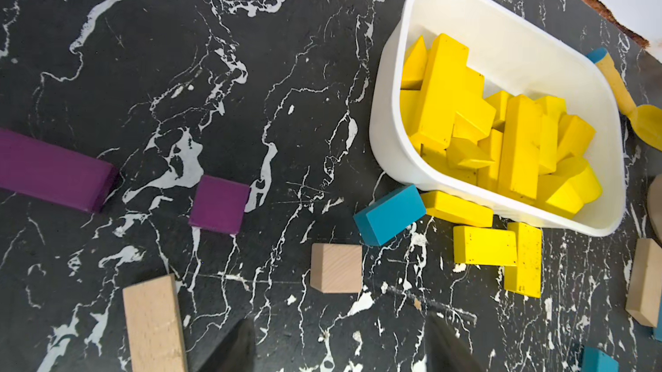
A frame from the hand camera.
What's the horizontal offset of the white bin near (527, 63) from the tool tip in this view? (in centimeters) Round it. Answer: It comes to 19 cm right.
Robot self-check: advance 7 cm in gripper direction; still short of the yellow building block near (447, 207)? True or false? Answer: True
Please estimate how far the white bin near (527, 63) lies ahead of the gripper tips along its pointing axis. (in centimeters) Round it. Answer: 25 cm more.
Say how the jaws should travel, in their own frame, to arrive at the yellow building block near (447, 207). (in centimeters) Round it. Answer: Move 8 cm right, 5 cm down and 14 cm forward.
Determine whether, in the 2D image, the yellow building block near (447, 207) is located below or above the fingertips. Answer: The yellow building block near (447, 207) appears above the fingertips in the 2D image.
